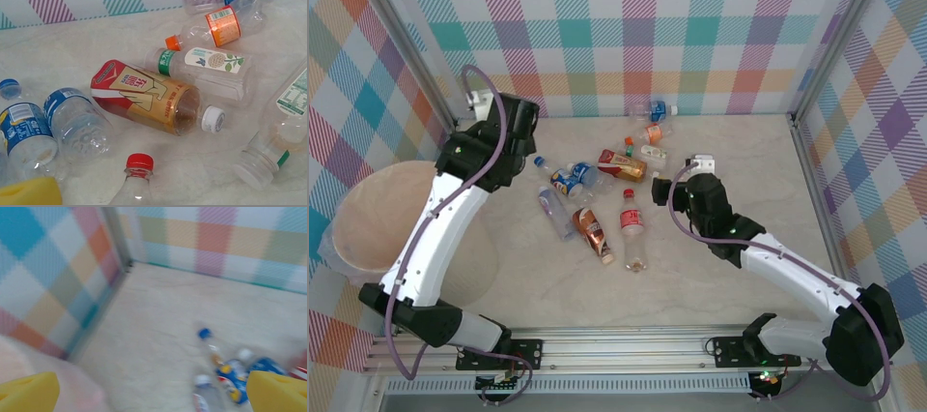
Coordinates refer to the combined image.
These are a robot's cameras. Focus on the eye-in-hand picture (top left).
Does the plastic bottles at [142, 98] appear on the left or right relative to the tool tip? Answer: left
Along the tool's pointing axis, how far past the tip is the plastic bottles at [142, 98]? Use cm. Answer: about 22.4 cm
